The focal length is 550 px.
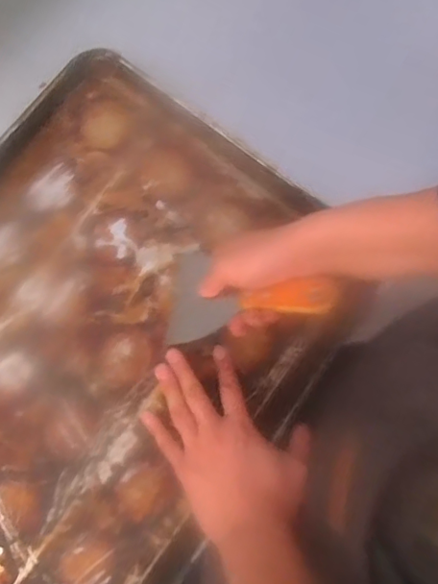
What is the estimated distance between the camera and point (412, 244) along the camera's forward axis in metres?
0.449

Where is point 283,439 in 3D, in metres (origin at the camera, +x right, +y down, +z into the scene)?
(0.058, 0.138, 0.566)

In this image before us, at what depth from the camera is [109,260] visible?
58.6cm

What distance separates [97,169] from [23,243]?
12.0cm

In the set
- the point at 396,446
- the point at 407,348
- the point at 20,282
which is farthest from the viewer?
the point at 20,282

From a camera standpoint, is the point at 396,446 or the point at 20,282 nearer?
the point at 396,446

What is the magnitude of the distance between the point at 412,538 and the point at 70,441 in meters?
0.323

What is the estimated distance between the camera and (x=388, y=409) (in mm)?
456

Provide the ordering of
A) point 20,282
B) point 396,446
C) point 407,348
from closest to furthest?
point 396,446, point 407,348, point 20,282

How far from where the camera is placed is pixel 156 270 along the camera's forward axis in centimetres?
60.4

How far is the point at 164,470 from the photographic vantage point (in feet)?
1.933

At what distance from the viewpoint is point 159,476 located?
58.7 cm

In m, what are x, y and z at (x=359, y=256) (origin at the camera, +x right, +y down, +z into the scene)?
(0.109, -0.030, 0.464)

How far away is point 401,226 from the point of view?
0.449 m

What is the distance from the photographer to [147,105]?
61.2 cm

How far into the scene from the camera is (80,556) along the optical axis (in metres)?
0.569

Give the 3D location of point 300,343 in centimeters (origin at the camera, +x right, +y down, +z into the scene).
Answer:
(8.3, 5.2, 62.8)

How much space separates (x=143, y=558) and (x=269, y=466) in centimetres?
17.3

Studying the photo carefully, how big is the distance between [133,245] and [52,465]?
0.243 meters

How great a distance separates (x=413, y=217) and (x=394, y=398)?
0.451ft

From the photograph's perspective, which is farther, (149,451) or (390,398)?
(149,451)

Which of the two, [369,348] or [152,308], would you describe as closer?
[369,348]

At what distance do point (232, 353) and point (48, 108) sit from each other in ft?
1.102
